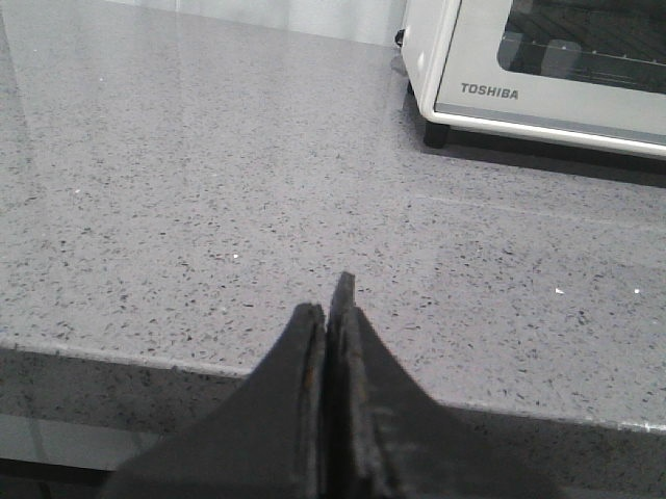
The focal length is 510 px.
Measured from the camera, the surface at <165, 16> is 0.684 m away.
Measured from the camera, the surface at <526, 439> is 0.185 m away.
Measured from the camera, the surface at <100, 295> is 0.205 m away.
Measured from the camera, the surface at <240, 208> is 0.279 m away.
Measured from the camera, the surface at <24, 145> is 0.309 m away.
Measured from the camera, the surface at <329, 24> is 0.717 m away.
